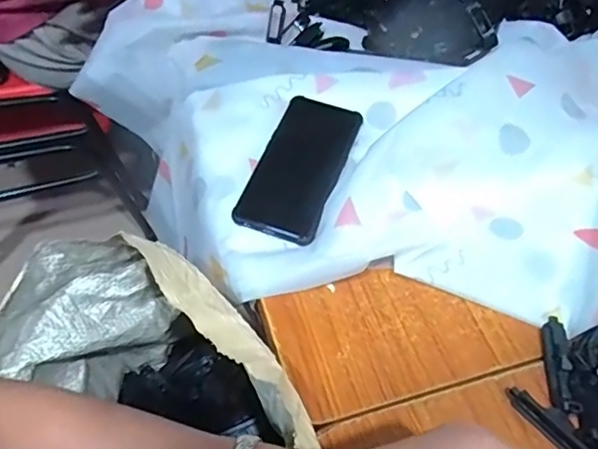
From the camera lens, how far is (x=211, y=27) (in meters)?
0.656

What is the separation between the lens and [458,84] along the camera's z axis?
51.5 cm

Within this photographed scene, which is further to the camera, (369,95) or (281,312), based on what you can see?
(369,95)

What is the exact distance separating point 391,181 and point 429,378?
165 mm

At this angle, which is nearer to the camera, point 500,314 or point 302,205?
point 500,314

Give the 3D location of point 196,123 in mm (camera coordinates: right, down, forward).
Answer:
(-103, -102, 564)

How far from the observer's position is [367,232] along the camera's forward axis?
458 mm

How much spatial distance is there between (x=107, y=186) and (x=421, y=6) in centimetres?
82.8

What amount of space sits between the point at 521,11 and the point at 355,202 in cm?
35.4

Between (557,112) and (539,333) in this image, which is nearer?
(539,333)

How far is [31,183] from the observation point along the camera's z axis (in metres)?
0.982

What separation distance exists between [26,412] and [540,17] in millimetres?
635

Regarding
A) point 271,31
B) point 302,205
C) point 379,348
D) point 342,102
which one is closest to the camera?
point 379,348

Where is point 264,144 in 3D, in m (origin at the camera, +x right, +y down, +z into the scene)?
(-0.032, -0.076, 0.531)

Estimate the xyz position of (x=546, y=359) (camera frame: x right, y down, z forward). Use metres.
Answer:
(0.188, 0.103, 0.424)

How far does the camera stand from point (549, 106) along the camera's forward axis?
1.769 ft

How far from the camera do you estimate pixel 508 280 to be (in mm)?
462

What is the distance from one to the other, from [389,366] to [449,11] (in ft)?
1.430

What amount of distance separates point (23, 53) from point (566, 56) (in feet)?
2.371

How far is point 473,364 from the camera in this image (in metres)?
0.423

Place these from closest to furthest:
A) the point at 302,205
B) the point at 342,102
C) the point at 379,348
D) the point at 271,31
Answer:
the point at 379,348 < the point at 302,205 < the point at 342,102 < the point at 271,31

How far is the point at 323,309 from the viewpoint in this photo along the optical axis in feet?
1.464

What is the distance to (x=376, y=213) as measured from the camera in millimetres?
464
